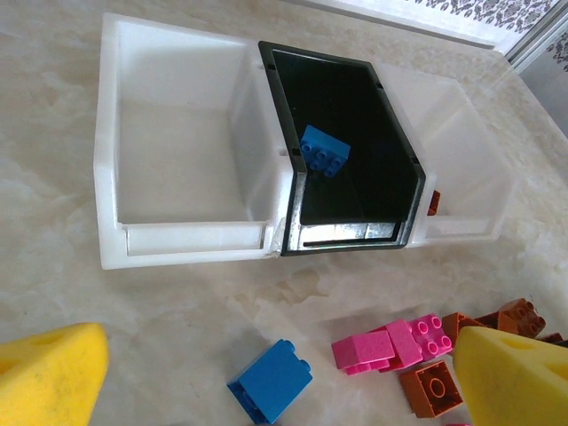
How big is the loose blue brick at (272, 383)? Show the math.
Actual size ≈ 4.9 cm
Edge pixels: (244, 409), (301, 359)
Apparent size = √((301 - 244)² + (409 - 359)²) = 76 px
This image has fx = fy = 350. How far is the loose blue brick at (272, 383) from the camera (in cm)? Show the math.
Depth = focal length × actual size / apparent size = 350 × 4.9 / 76 = 22.6 cm
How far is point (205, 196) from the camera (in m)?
0.29
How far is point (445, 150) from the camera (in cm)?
40.5
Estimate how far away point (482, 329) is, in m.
0.09
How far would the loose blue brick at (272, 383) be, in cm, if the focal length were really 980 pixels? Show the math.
Depth = focal length × actual size / apparent size = 980 × 4.9 / 76 = 63.2 cm
